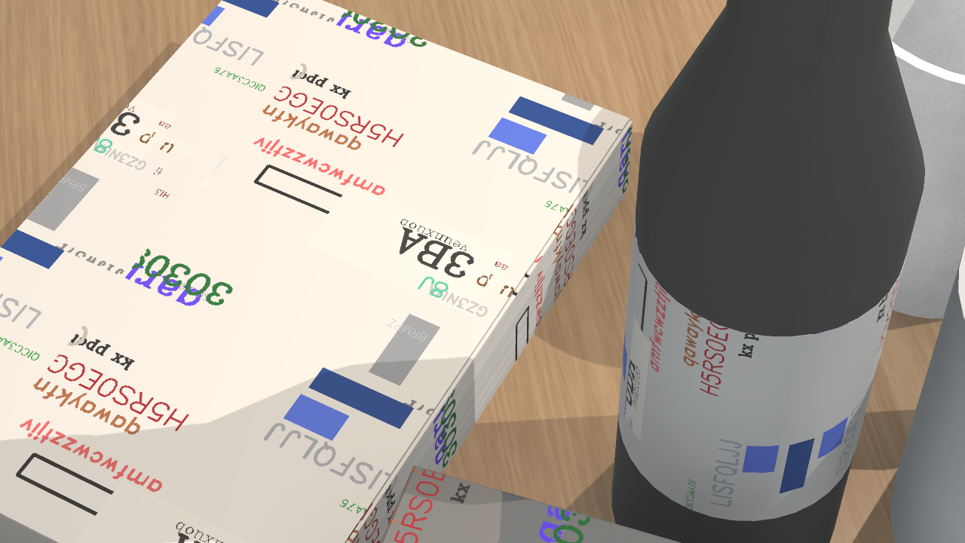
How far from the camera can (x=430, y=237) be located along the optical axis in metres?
0.53

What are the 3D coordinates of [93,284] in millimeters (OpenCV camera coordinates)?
(-106, 4, 524)

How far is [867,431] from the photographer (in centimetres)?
53.1

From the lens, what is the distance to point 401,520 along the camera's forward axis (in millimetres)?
444

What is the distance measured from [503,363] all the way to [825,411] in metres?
0.12

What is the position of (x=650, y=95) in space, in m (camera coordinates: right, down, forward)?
(0.053, -0.056, 0.610)

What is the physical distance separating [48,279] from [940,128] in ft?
0.79

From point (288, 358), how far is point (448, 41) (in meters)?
0.16

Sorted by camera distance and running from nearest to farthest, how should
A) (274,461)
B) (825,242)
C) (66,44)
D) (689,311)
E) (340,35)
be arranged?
(825,242) → (689,311) → (274,461) → (340,35) → (66,44)

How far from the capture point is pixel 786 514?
1.534 feet

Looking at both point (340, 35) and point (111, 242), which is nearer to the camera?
point (111, 242)

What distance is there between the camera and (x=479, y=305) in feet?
1.70

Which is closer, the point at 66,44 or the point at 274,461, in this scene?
the point at 274,461

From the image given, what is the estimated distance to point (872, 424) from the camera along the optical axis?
1.746 feet

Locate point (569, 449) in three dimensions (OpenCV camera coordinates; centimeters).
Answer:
(2.4, 4.9, 52.8)

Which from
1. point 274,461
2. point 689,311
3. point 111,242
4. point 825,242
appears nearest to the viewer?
point 825,242

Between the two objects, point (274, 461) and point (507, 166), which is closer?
point (274, 461)

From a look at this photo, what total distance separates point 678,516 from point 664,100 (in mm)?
119

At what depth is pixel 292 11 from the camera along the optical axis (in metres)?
0.59

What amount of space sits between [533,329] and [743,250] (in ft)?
0.55

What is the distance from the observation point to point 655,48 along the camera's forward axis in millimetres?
623

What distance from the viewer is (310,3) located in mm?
592

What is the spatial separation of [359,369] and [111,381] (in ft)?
0.21
